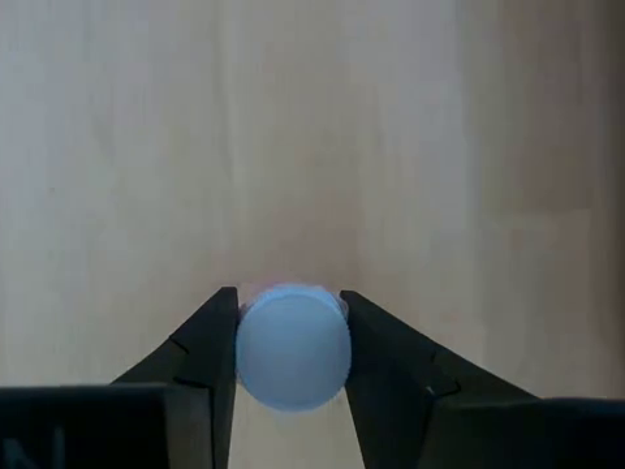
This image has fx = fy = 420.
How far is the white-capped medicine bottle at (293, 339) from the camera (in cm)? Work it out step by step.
Physical span ≈ 2.7 cm
Edge pixels: (293, 284), (293, 411)
Span in the image = 411 - 284 = 127 px
Depth = focal length · physical span / span in the image = 420 · 2.7 / 127 = 8.9 cm
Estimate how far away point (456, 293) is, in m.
0.16
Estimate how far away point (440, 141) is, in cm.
16.5
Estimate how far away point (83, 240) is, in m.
0.16
